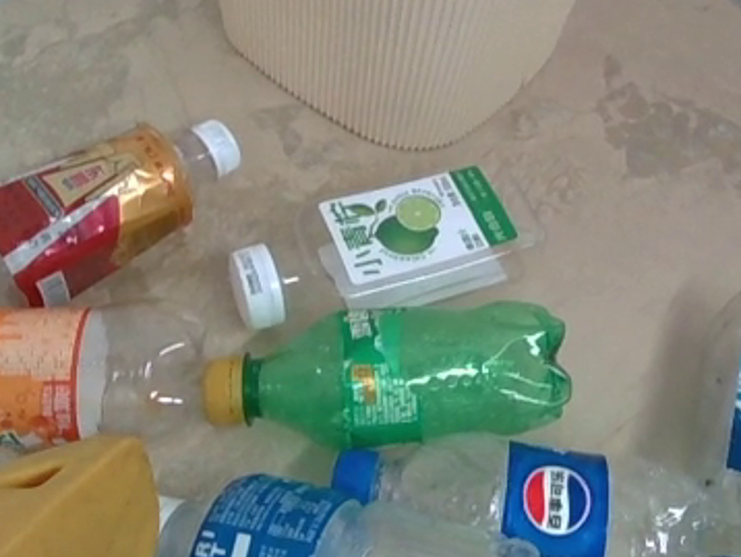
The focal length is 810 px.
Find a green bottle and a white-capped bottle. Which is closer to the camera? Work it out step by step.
Green bottle: at (394, 375), depth ≈ 34.5 cm
White-capped bottle: at (425, 241), depth ≈ 41.1 cm
Compare the depths: 34.5 < 41.1
Answer: green bottle
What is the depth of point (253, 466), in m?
0.361
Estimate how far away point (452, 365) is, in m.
0.352
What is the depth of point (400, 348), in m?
0.350
